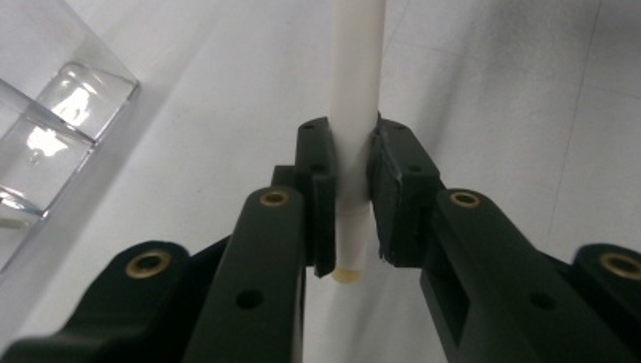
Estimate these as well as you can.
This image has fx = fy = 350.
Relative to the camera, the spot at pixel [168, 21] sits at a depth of 21 centimeters.
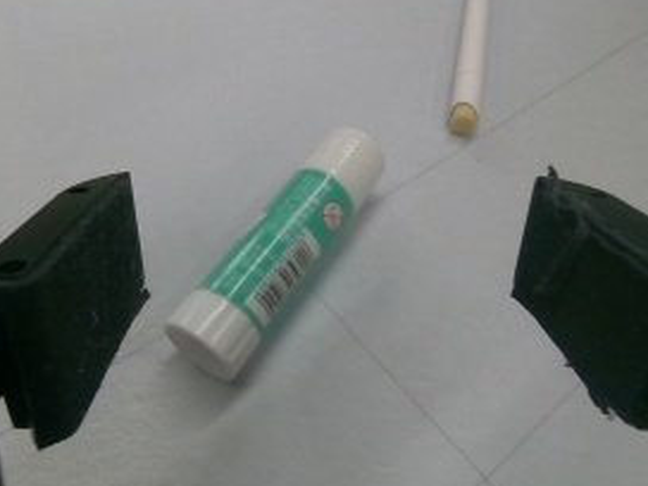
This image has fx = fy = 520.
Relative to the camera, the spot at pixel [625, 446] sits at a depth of 15 centimeters.
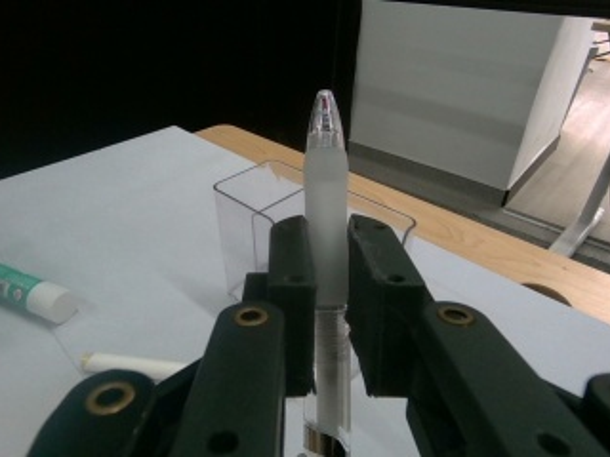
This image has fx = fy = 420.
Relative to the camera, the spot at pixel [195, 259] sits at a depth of 38 centimeters.
